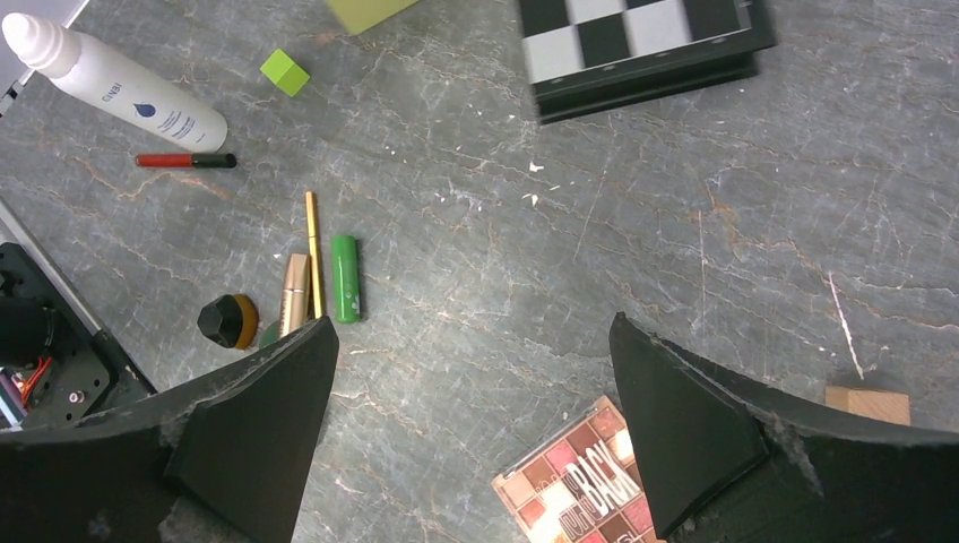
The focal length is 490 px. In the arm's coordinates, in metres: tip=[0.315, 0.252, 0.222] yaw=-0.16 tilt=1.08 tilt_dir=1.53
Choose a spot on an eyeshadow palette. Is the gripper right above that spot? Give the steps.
Eyeshadow palette: pixel (570, 492)
Where the gripper would land: (539, 347)
Gap right in the image ~ 0.019 m
Gap up in the image ~ -0.096 m
Image right, in the arm's axes = (cos(yaw), sin(yaw)) = (cos(-0.16), sin(-0.16)) = (0.987, -0.159)
Image up, in the arm's axes = (-sin(yaw), cos(yaw)) = (0.159, 0.987)
Move = gap right * image right + gap up * image up = 0.019 * (0.987, -0.159) + (-0.096) * (0.159, 0.987) = (0.003, -0.098) m
New position = tip + move = (0.315, 0.252) + (0.003, -0.098) = (0.318, 0.154) m
Length of the move = sqrt(0.003**2 + (-0.098)**2) = 0.098 m
Lined up (within 0.02 m)? 0.098 >= 0.02, so no
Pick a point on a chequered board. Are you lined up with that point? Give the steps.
Chequered board: pixel (584, 34)
Where the gripper would land: (539, 347)
Gap right in the image ~ 0.041 m
Gap up in the image ~ 0.213 m
Image right, in the arm's axes = (cos(yaw), sin(yaw)) = (cos(-0.16), sin(-0.16)) = (0.987, -0.159)
Image up, in the arm's axes = (-sin(yaw), cos(yaw)) = (0.159, 0.987)
Move = gap right * image right + gap up * image up = 0.041 * (0.987, -0.159) + 0.213 * (0.159, 0.987) = (0.074, 0.204) m
New position = tip + move = (0.315, 0.252) + (0.074, 0.204) = (0.389, 0.456) m
Length of the move = sqrt(0.074**2 + 0.204**2) = 0.217 m
Lined up (within 0.02 m)? 0.217 >= 0.02, so no
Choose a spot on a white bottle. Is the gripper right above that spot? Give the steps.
White bottle: pixel (94, 74)
Where the gripper would land: (539, 347)
Gap right in the image ~ -0.286 m
Gap up in the image ~ 0.183 m
Image right, in the arm's axes = (cos(yaw), sin(yaw)) = (cos(-0.16), sin(-0.16)) = (0.987, -0.159)
Image up, in the arm's axes = (-sin(yaw), cos(yaw)) = (0.159, 0.987)
Move = gap right * image right + gap up * image up = -0.286 * (0.987, -0.159) + 0.183 * (0.159, 0.987) = (-0.253, 0.226) m
New position = tip + move = (0.315, 0.252) + (-0.253, 0.226) = (0.062, 0.478) m
Length of the move = sqrt((-0.253)**2 + 0.226**2) = 0.339 m
Lined up (within 0.02 m)? 0.339 >= 0.02, so no
